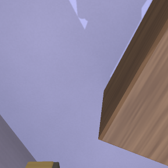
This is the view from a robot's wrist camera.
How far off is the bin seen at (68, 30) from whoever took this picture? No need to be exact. 12 centimetres
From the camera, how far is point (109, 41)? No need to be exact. 12 centimetres
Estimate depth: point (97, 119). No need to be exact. 14 centimetres
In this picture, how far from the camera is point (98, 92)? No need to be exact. 13 centimetres
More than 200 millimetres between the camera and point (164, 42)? no
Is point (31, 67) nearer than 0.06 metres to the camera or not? no
